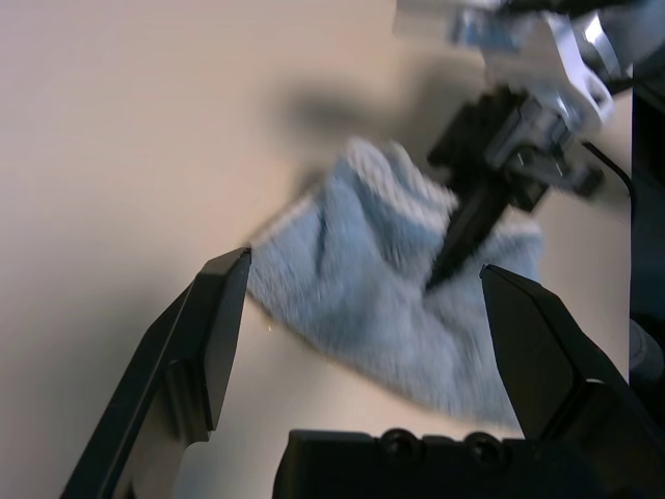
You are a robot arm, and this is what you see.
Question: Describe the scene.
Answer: A crumpled light blue cloth with a whitish edge lies on a pale, plain surface. Black gripper fingers frame the view from below, and another robot arm with a dark gripper reaches in from the upper right, over the cloth. The right edge of the view is dark.

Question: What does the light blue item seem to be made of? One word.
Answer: Fabric

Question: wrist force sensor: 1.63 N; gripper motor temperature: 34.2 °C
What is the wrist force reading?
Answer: The wrist force sensor reads 1.63 N.

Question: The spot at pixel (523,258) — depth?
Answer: 22.3 cm

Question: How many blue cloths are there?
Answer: There is one blue cloth.

